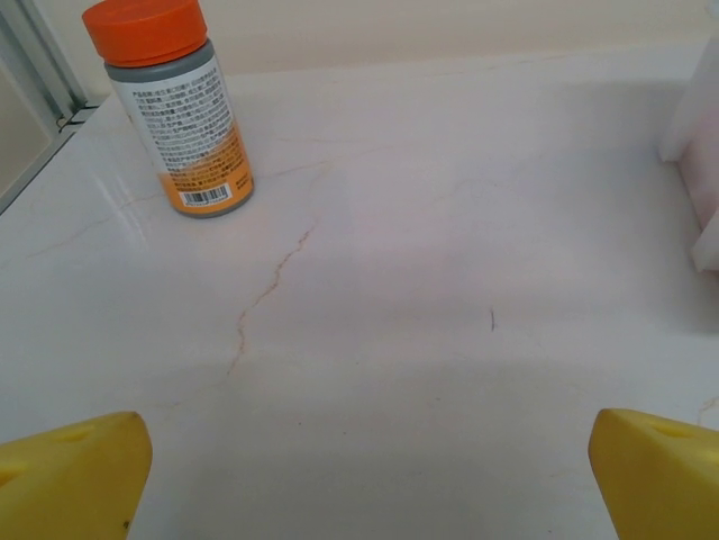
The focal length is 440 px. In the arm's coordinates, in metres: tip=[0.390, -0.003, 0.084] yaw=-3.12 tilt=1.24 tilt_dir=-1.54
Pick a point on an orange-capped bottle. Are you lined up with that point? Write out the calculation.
Orange-capped bottle: at (170, 106)
Spot straight below the gripper: (380, 534)
Error right in the image ≈ -0.092 m
Error up in the image ≈ 0.161 m
Image right, in the arm's axes = (cos(yaw), sin(yaw)) = (cos(-3.12), sin(-3.12)) = (-1.000, -0.022)
Image up, in the arm's axes = (-sin(yaw), cos(yaw)) = (0.022, -1.000)
Move = error right × image right + error up × image up = -0.092 × (-1.000, -0.022) + 0.161 × (0.022, -1.000) = (0.096, -0.159) m
Target = tip + move = (0.390, -0.003) + (0.096, -0.159) = (0.486, -0.162) m
Length of the move = √(0.096² + (-0.159)²) = 0.186 m
Lined up (within 0.02 m)? 0.186 ≥ 0.02, so no
